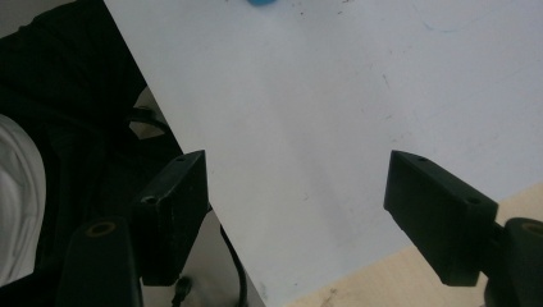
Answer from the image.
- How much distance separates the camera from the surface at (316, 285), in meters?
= 0.320
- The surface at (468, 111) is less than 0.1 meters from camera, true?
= no
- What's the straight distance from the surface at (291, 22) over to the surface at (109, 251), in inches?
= 11.8
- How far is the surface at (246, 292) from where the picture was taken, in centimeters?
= 91.5
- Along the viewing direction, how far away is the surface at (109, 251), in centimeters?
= 5.8
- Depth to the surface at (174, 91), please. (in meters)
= 0.310
